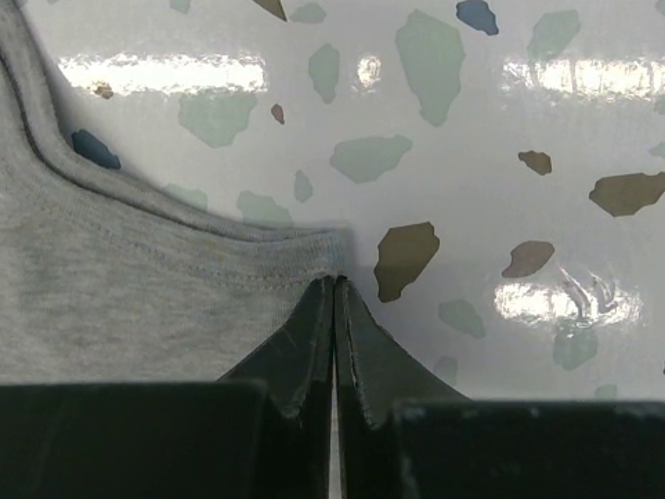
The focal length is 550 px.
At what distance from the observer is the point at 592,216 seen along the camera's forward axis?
0.135 meters

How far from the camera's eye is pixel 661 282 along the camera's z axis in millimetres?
137

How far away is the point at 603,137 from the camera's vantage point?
12.9 centimetres

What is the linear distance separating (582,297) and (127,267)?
126mm

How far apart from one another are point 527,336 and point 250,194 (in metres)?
0.084

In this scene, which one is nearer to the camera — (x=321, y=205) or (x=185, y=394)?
(x=185, y=394)

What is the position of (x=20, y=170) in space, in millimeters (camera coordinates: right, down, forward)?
(-88, -22, 152)

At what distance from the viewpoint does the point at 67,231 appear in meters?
0.157

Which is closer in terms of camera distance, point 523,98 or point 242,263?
point 523,98

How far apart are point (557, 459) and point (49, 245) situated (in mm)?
160

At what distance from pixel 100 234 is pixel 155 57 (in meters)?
0.052

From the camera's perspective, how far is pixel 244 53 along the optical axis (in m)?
0.137

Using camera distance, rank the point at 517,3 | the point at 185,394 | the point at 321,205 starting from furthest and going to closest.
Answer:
the point at 321,205, the point at 517,3, the point at 185,394

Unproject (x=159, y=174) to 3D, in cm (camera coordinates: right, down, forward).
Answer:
(-4.8, -2.1, 15.0)

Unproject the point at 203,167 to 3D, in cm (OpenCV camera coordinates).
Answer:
(-3.5, -2.2, 14.7)

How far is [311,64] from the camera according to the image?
135mm

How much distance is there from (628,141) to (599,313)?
1.77 inches

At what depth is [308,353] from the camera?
3.72 inches

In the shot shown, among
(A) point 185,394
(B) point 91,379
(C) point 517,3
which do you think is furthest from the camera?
(B) point 91,379

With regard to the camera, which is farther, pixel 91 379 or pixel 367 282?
pixel 91 379

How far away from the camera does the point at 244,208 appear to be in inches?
5.85

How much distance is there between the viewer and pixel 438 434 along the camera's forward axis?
0.107ft

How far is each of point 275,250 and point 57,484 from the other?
11.9 cm
